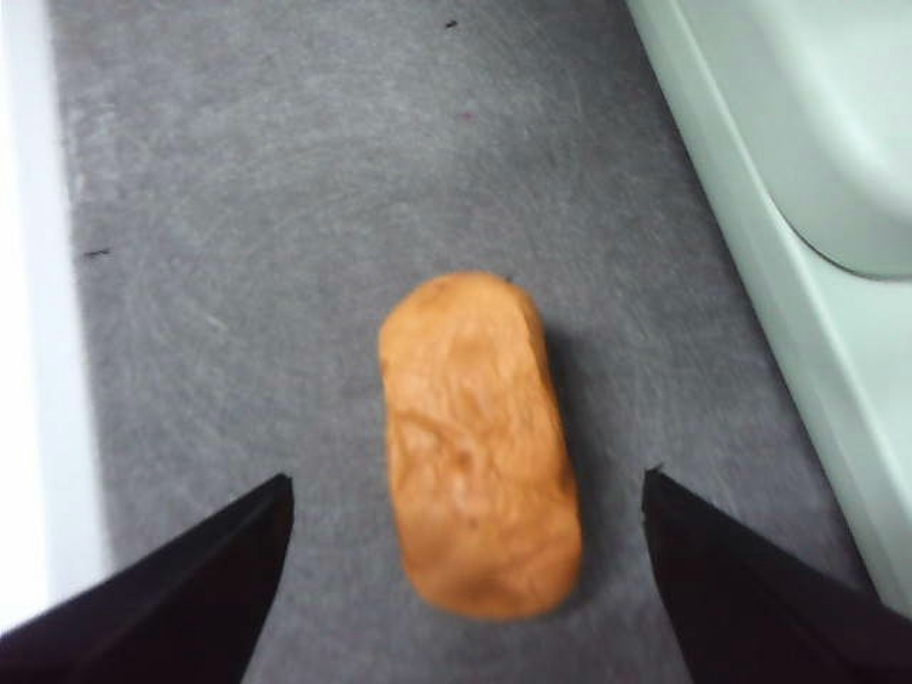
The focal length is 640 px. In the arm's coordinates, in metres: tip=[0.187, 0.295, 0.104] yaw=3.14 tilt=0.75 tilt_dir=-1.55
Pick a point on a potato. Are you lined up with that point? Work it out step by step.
Potato: at (478, 443)
Spot straight below the gripper: (472, 518)
Error right in the image ≈ 0.002 m
Error up in the image ≈ 0.018 m
Image right, in the arm's axes = (cos(yaw), sin(yaw)) = (cos(3.14), sin(3.14)) = (-1.000, 0.002)
Image up, in the arm's axes = (-sin(yaw), cos(yaw)) = (-0.002, -1.000)
Move = error right · image right + error up · image up = 0.002 · (-1.000, 0.002) + 0.018 · (-0.002, -1.000) = (-0.002, -0.018) m
New position = tip + move = (0.187, 0.295) + (-0.002, -0.018) = (0.185, 0.277) m
Length of the move = √((-0.002)² + (-0.018)²) = 0.018 m
Lined up (within 0.02 m)? 0.018 < 0.02, so yes
